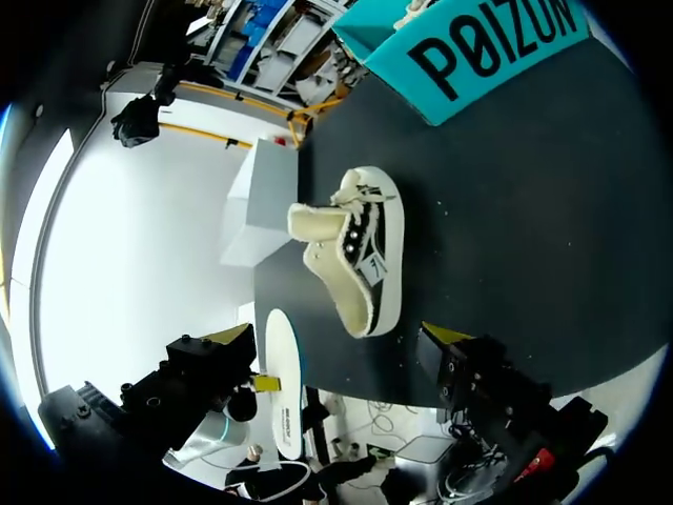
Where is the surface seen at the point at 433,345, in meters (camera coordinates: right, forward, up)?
(0.041, 0.083, -0.041)

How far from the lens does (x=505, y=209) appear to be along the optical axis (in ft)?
0.636

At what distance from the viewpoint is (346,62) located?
4.119 feet

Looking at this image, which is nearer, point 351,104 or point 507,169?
point 507,169

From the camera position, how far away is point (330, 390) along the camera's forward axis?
384 mm

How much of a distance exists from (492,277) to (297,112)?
7.251ft

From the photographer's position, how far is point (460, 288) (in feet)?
0.754

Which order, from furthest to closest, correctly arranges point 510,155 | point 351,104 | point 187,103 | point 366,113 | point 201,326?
point 187,103, point 201,326, point 351,104, point 366,113, point 510,155

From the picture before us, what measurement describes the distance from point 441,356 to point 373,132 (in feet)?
1.354

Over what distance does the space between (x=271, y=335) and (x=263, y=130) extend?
231.4 cm

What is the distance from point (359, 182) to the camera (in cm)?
30.6

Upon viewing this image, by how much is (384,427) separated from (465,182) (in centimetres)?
146.0

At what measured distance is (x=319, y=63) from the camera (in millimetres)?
1709

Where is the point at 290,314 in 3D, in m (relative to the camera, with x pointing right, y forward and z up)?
(-0.121, 0.544, -0.163)

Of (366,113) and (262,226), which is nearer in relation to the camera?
(366,113)

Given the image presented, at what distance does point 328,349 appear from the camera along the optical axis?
0.404m

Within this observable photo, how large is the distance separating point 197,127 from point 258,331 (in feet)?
7.244

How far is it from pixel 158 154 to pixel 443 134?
2.135 m

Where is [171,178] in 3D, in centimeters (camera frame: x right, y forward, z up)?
(-136.7, 138.4, 59.0)

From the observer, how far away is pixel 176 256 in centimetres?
128.5

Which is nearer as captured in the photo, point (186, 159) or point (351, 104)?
point (351, 104)

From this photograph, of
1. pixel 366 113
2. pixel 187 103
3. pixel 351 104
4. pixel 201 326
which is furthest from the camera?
pixel 187 103

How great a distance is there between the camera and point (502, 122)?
0.624ft
